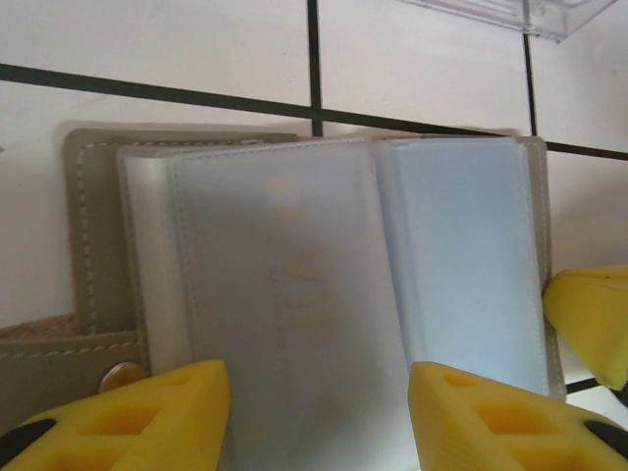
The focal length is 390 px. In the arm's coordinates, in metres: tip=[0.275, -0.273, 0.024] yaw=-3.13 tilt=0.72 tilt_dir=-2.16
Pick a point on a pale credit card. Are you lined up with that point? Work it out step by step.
Pale credit card: pixel (299, 276)
Where the gripper would land if lowered straight down: (304, 372)
Offset right in the picture ≈ -0.002 m
Offset up in the picture ≈ 0.025 m
Picture right, in the arm's axes = (cos(yaw), sin(yaw)) = (cos(-3.13), sin(-3.13)) = (-1.000, -0.012)
Picture up, in the arm's axes = (-sin(yaw), cos(yaw)) = (0.012, -1.000)
Move = offset right * picture right + offset up * picture up = -0.002 * (-1.000, -0.012) + 0.025 * (0.012, -1.000) = (0.002, -0.025) m
Target = tip + move = (0.275, -0.273) + (0.002, -0.025) = (0.277, -0.298) m
Length of the move = sqrt(0.002^2 + (-0.025)^2) = 0.025 m
Lined up (within 0.02 m)? 0.025 >= 0.02, so no
